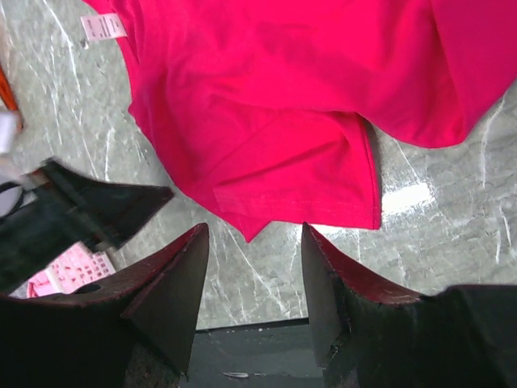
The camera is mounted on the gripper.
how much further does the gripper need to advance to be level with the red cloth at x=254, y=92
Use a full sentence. The approach-axis offset between the TCP and the red cloth is 16.7cm.
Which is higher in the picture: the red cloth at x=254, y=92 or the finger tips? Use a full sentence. The red cloth at x=254, y=92 is higher in the picture.
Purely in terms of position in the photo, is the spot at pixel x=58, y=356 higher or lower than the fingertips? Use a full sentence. In the photo, the spot at pixel x=58, y=356 appears lower than the fingertips.
